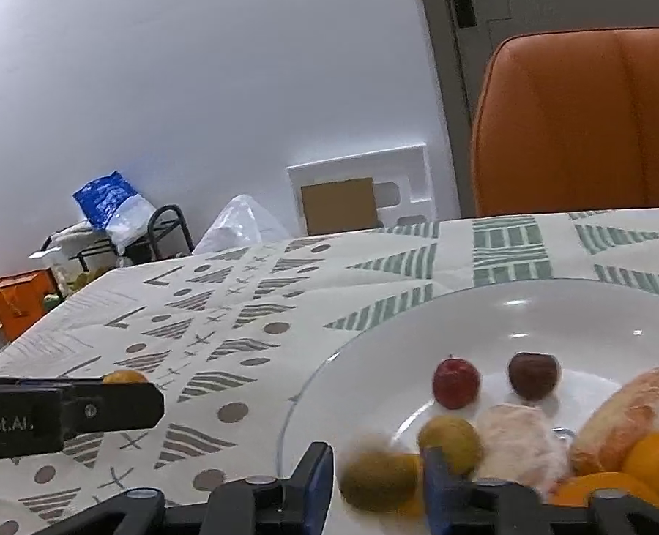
(1) Distance of the brownish-green fruit seen at x=378, y=479 from camera < 20 cm? True or false?
Solution: true
(2) Out of the point at x=313, y=220 and the point at x=401, y=470, which one is the farther away? Tell me briefly.
Solution: Farther: the point at x=313, y=220
(3) distance from camera to the point at x=596, y=197, in cm? Tell me briefly.
Solution: I'd say 63.3 cm.
(4) 20 cm — is the point at x=192, y=420 closer than that to the camera? True or false?
Solution: false
(5) Tell me the distance from the viewpoint to the point at x=113, y=251. (in cm) Tell me briefly.
Solution: I'd say 199.0 cm.
(6) How far into the scene is the point at x=57, y=399, counting from the camera, in cm? Tell me briefly.
Solution: 13.7 cm from the camera.
(7) Are the camera and the point at x=246, y=432 separated by more than 51 cm? True or false?
Solution: false
